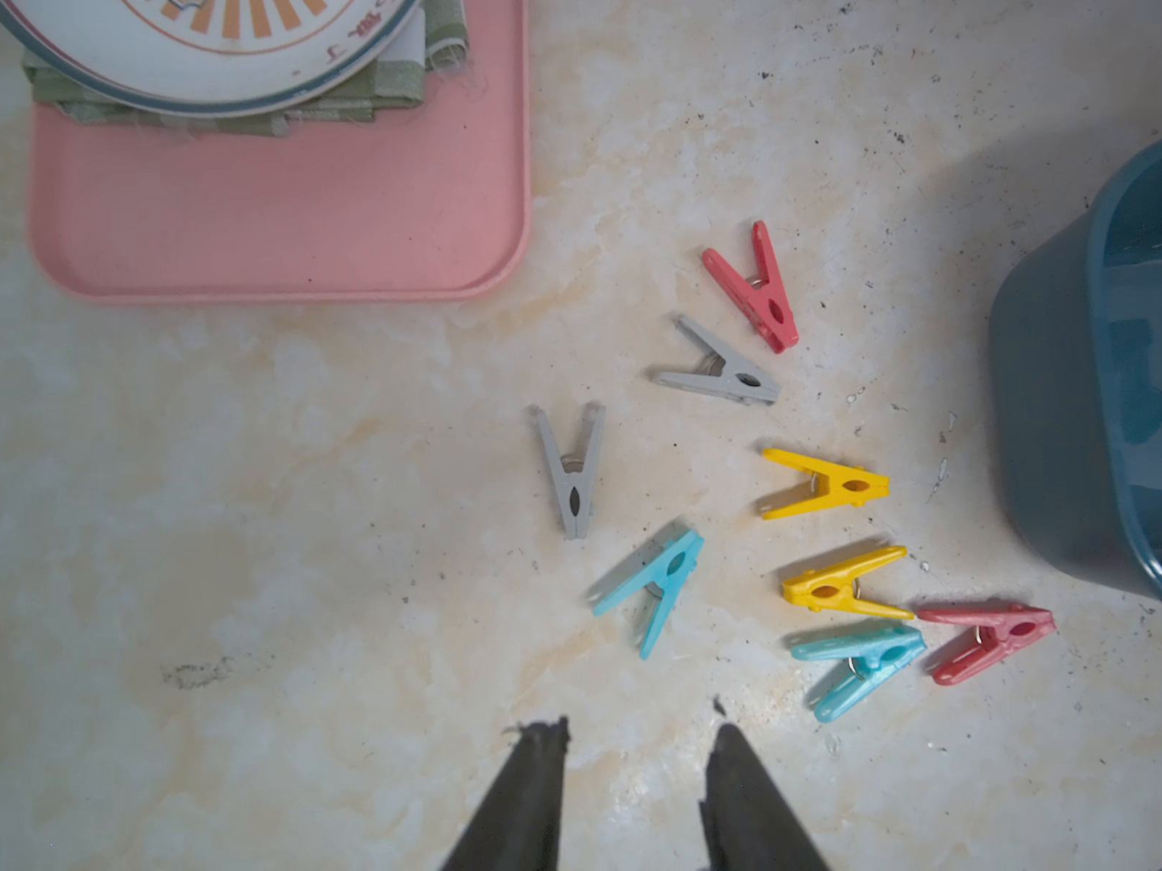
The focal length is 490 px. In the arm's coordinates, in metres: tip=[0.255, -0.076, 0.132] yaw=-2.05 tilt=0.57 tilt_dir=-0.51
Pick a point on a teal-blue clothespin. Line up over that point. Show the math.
Teal-blue clothespin: pixel (667, 573)
Going straight down, the gripper lands at: (612, 609)
Error right in the picture ~ 0.023 m
Error up in the picture ~ 0.016 m
Picture right, in the arm's axes = (cos(yaw), sin(yaw)) = (cos(-2.05), sin(-2.05)) = (-0.461, -0.887)
Picture up, in the arm's axes = (-sin(yaw), cos(yaw)) = (0.887, -0.461)
Move = error right * picture right + error up * picture up = 0.023 * (-0.461, -0.887) + 0.016 * (0.887, -0.461) = (0.004, -0.028) m
Goal = tip + move = (0.255, -0.076) + (0.004, -0.028) = (0.259, -0.104) m
Distance to move = sqrt(0.004**2 + (-0.028)**2) = 0.028 m
Already lined up (within 0.02 m)? 0.028 >= 0.02, so no
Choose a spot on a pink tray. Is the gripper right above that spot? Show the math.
Pink tray: pixel (386, 210)
Going straight down, the gripper lands at: (612, 609)
Error right in the picture ~ -0.103 m
Error up in the picture ~ 0.171 m
Picture right, in the arm's axes = (cos(yaw), sin(yaw)) = (cos(-2.05), sin(-2.05)) = (-0.461, -0.887)
Picture up, in the arm's axes = (-sin(yaw), cos(yaw)) = (0.887, -0.461)
Move = error right * picture right + error up * picture up = -0.103 * (-0.461, -0.887) + 0.171 * (0.887, -0.461) = (0.199, 0.013) m
Goal = tip + move = (0.255, -0.076) + (0.199, 0.013) = (0.454, -0.063) m
Distance to move = sqrt(0.199**2 + 0.013**2) = 0.199 m
Lined up (within 0.02 m)? 0.199 >= 0.02, so no
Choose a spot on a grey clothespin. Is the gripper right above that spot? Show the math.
Grey clothespin: pixel (734, 379)
Going straight down, the gripper lands at: (612, 609)
Error right in the picture ~ 0.054 m
Error up in the picture ~ 0.093 m
Picture right, in the arm's axes = (cos(yaw), sin(yaw)) = (cos(-2.05), sin(-2.05)) = (-0.461, -0.887)
Picture up, in the arm's axes = (-sin(yaw), cos(yaw)) = (0.887, -0.461)
Move = error right * picture right + error up * picture up = 0.054 * (-0.461, -0.887) + 0.093 * (0.887, -0.461) = (0.058, -0.091) m
Goal = tip + move = (0.255, -0.076) + (0.058, -0.091) = (0.313, -0.167) m
Distance to move = sqrt(0.058**2 + (-0.091)**2) = 0.108 m
Lined up (within 0.02 m)? 0.108 >= 0.02, so no
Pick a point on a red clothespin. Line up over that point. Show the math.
Red clothespin: pixel (758, 295)
Going straight down, the gripper lands at: (612, 609)
Error right in the picture ~ 0.065 m
Error up in the picture ~ 0.128 m
Picture right, in the arm's axes = (cos(yaw), sin(yaw)) = (cos(-2.05), sin(-2.05)) = (-0.461, -0.887)
Picture up, in the arm's axes = (-sin(yaw), cos(yaw)) = (0.887, -0.461)
Move = error right * picture right + error up * picture up = 0.065 * (-0.461, -0.887) + 0.128 * (0.887, -0.461) = (0.084, -0.117) m
Goal = tip + move = (0.255, -0.076) + (0.084, -0.117) = (0.339, -0.193) m
Distance to move = sqrt(0.084**2 + (-0.117)**2) = 0.144 m
Already lined up (within 0.02 m)? 0.144 >= 0.02, so no
